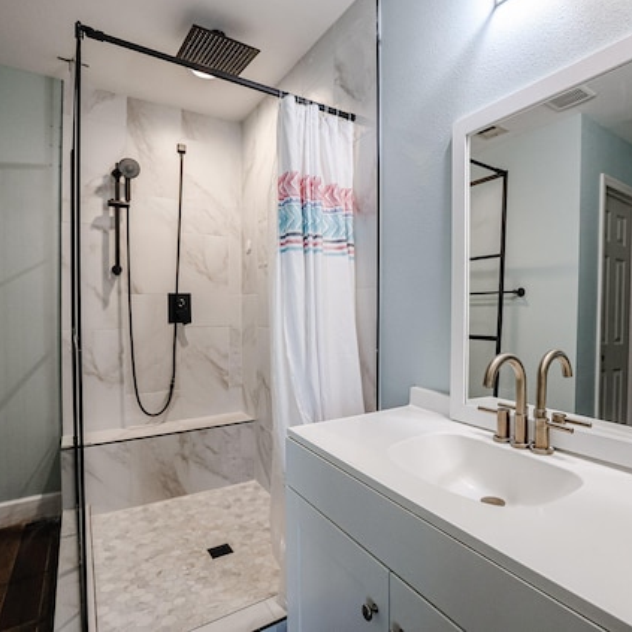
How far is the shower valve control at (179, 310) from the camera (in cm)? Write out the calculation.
Edges: (179, 293), (179, 324)
Real span: about 19.0 cm
Span in the image = 324 - 293 = 31 px
Focal length: about 430 px
Depth = focal length * real span / span in the image = 430 * 19.0 / 31 = 263.5 cm
